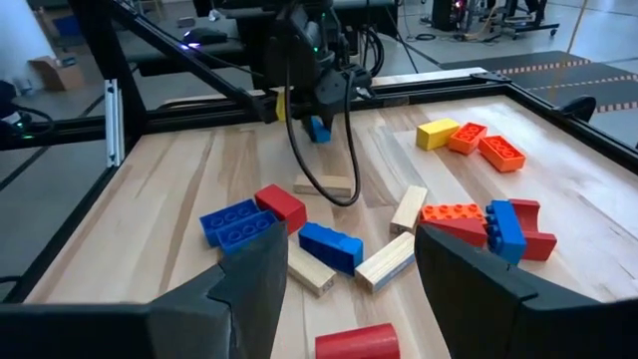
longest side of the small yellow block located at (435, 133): 2.6 inches
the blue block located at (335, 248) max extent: 2.6 inches
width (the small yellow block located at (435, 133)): 1.5 inches
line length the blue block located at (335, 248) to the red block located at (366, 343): 3.7 inches
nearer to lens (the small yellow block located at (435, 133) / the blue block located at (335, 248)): the blue block
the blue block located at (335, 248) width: 1.3 inches
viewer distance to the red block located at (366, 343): 9.4 inches
